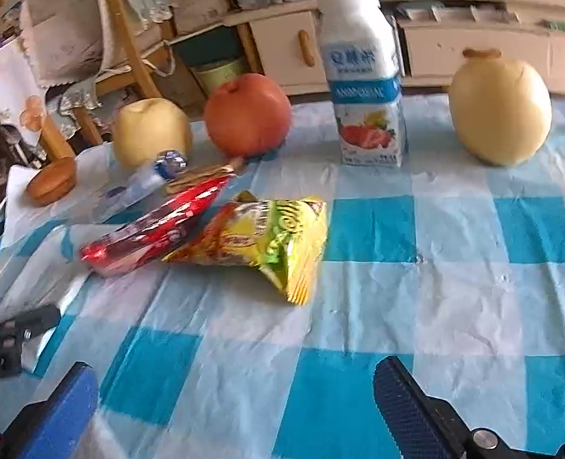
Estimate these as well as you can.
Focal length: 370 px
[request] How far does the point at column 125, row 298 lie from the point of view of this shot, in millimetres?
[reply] 227mm
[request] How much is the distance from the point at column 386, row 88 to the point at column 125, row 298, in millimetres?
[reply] 225mm
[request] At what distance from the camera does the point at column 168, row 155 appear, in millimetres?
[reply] 279mm
